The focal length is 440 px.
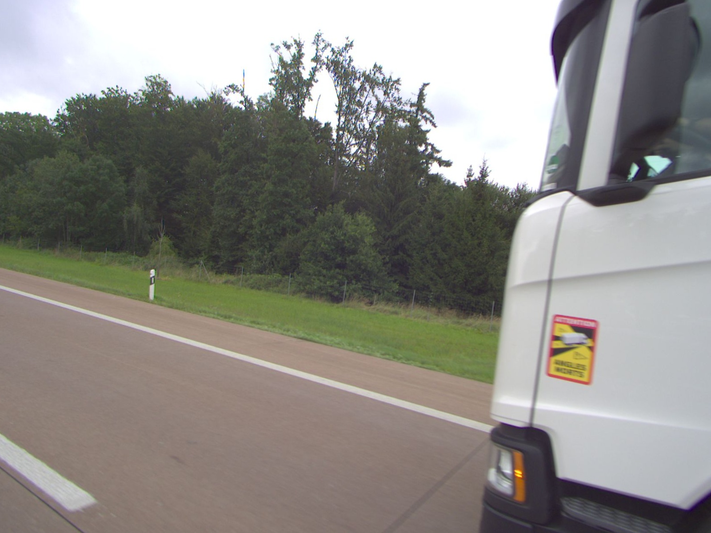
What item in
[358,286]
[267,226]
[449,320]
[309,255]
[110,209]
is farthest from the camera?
[110,209]

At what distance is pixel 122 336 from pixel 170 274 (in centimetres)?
3499

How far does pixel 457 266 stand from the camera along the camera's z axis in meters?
36.2

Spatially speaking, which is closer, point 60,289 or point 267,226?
point 60,289

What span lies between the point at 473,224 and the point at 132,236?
46608 mm

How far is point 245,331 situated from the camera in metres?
10.3

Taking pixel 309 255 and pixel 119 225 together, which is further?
pixel 119 225

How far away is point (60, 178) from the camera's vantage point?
5716cm

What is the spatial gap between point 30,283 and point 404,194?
35.1m

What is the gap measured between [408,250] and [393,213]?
403 centimetres

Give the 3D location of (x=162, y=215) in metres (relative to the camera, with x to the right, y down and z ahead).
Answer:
(-28.66, -7.30, 65.63)

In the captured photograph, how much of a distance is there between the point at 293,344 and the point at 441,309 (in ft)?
93.6

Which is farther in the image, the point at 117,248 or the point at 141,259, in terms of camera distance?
the point at 117,248

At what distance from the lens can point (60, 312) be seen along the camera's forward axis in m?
9.30

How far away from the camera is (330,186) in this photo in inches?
2040

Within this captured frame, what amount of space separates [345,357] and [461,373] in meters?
2.35

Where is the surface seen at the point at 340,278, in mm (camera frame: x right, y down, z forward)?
(-1194, 944, 36373)

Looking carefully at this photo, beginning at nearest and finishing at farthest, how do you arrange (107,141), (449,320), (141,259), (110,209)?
(449,320) < (141,259) < (110,209) < (107,141)

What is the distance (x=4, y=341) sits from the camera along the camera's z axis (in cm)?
622

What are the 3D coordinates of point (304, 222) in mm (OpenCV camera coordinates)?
(-5460, -4590, 47620)

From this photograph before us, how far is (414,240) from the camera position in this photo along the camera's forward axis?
44732 millimetres

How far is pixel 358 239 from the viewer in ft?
125

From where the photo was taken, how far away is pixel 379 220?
145 feet
